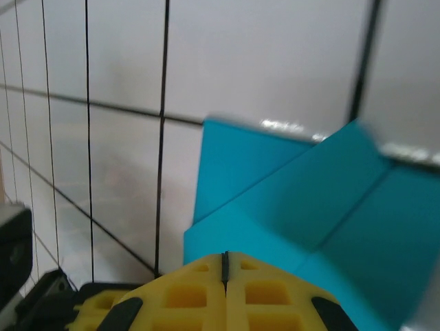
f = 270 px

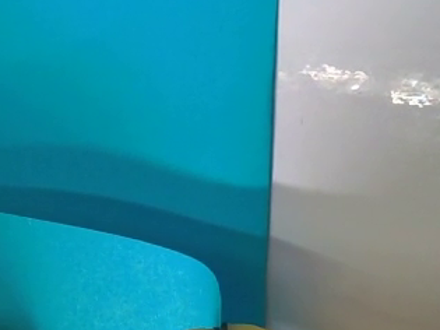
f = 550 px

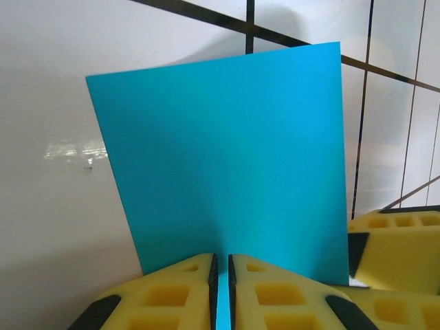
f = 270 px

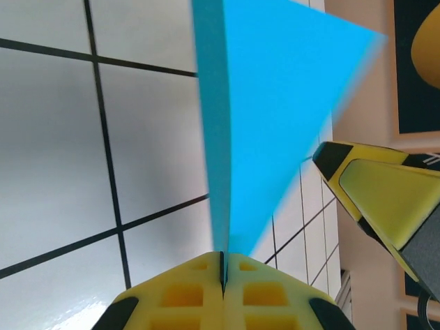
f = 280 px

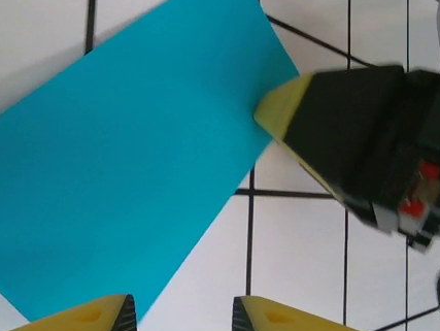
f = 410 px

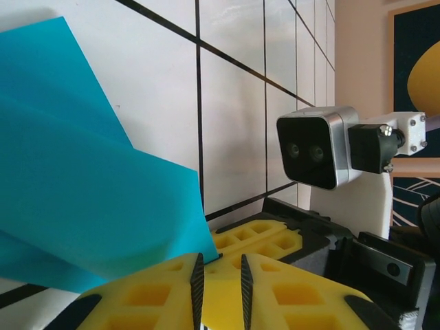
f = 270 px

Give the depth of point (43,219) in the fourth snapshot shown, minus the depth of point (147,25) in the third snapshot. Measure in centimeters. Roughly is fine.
6cm
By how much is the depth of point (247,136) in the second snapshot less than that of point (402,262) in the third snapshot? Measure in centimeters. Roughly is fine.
3cm
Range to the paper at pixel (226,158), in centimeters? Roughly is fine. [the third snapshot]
9cm
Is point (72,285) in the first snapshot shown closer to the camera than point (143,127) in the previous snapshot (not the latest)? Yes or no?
No
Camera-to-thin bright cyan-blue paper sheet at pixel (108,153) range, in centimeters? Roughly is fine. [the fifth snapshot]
16cm
